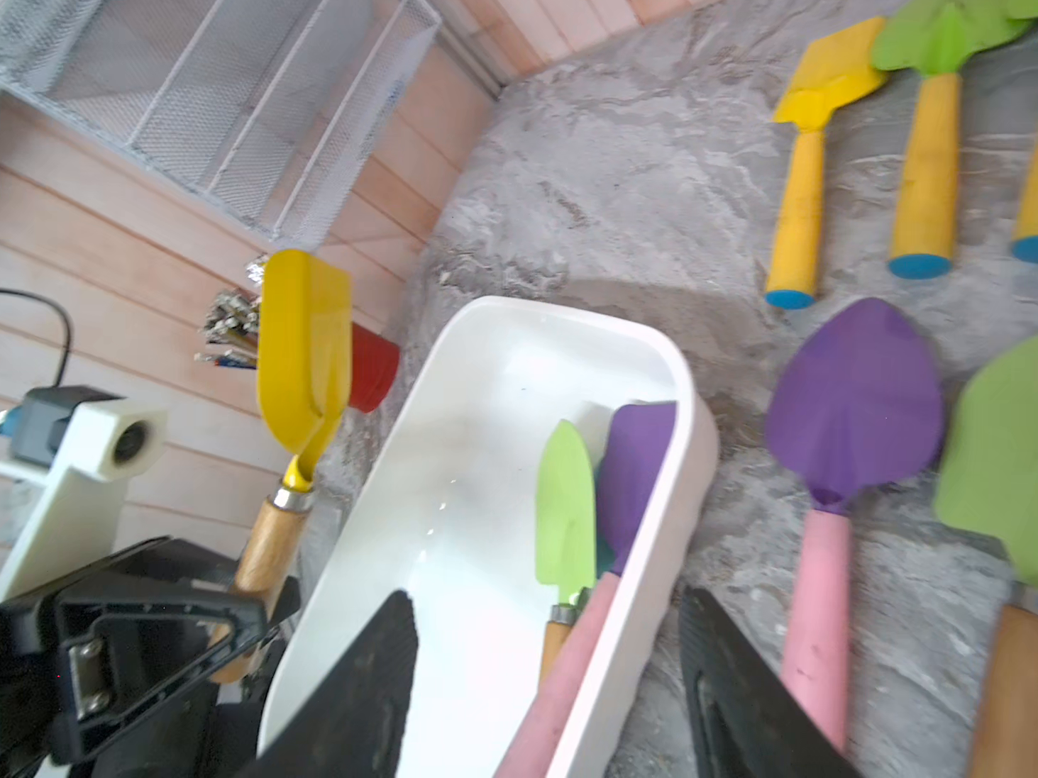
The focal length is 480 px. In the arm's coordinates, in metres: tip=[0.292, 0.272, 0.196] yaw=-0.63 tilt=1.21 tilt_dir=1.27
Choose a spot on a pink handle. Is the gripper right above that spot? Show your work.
Pink handle: at (814, 673)
Going straight down, the gripper lands at: (808, 667)
Error right in the image ~ 0.001 m
Error up in the image ~ -0.002 m
Image right, in the arm's axes = (cos(yaw), sin(yaw)) = (cos(-0.63), sin(-0.63)) = (0.808, -0.589)
Image up, in the arm's axes = (-sin(yaw), cos(yaw)) = (0.589, 0.808)
Move = error right * image right + error up * image up = 0.001 * (0.808, -0.589) + (-0.002) * (0.589, 0.808) = (0.000, -0.002) m
Goal = tip + move = (0.292, 0.272) + (0.000, -0.002) = (0.292, 0.270) m
Distance to move = sqrt(0.000**2 + (-0.002)**2) = 0.002 m
Lined up (within 0.02 m)? 0.002 < 0.02, so yes
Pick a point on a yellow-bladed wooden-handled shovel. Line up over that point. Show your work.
Yellow-bladed wooden-handled shovel: at (832, 79)
Going straight down, the gripper lands at: (808, 667)
Error right in the image ~ 0.101 m
Error up in the image ~ 0.282 m
Image right, in the arm's axes = (cos(yaw), sin(yaw)) = (cos(-0.63), sin(-0.63)) = (0.808, -0.589)
Image up, in the arm's axes = (-sin(yaw), cos(yaw)) = (0.589, 0.808)
Move = error right * image right + error up * image up = 0.101 * (0.808, -0.589) + 0.282 * (0.589, 0.808) = (0.248, 0.168) m
Goal = tip + move = (0.292, 0.272) + (0.248, 0.168) = (0.540, 0.440) m
Distance to move = sqrt(0.248**2 + 0.168**2) = 0.300 m
Lined up to begin with (within 0.02 m)? 0.300 >= 0.02, so no
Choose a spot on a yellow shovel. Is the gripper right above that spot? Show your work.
Yellow shovel: at (307, 291)
Going straight down, the gripper lands at: (808, 667)
Error right in the image ~ -0.118 m
Error up in the image ~ 0.128 m
Image right, in the arm's axes = (cos(yaw), sin(yaw)) = (cos(-0.63), sin(-0.63)) = (0.808, -0.589)
Image up, in the arm's axes = (-sin(yaw), cos(yaw)) = (0.589, 0.808)
Move = error right * image right + error up * image up = -0.118 * (0.808, -0.589) + 0.128 * (0.589, 0.808) = (-0.020, 0.173) m
Goal = tip + move = (0.292, 0.272) + (-0.020, 0.173) = (0.272, 0.445) m
Distance to move = sqrt((-0.020)**2 + 0.173**2) = 0.174 m
Lined up (within 0.02 m)? 0.174 >= 0.02, so no
